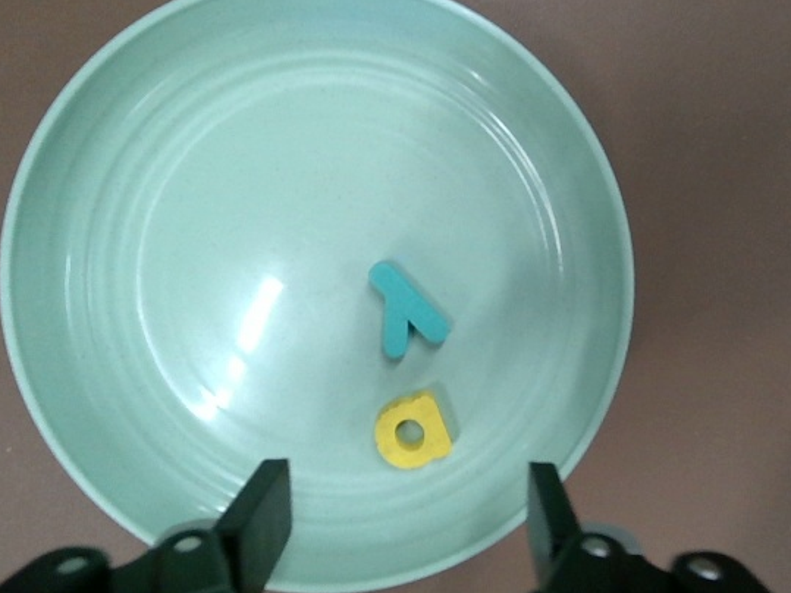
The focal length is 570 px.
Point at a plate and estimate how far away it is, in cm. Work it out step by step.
Position in the image: (124, 220)
Edges: (21, 166), (614, 390)
Span in pixels = √((614 − 21)² + (390 − 166)²) = 634 px
True span ≈ 19.7 cm
Depth = focal length × true span ÷ span in pixels = 570 × 19.7 ÷ 634 = 17.7 cm
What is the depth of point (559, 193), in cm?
19.2
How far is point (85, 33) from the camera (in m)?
0.193
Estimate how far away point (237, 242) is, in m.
0.196
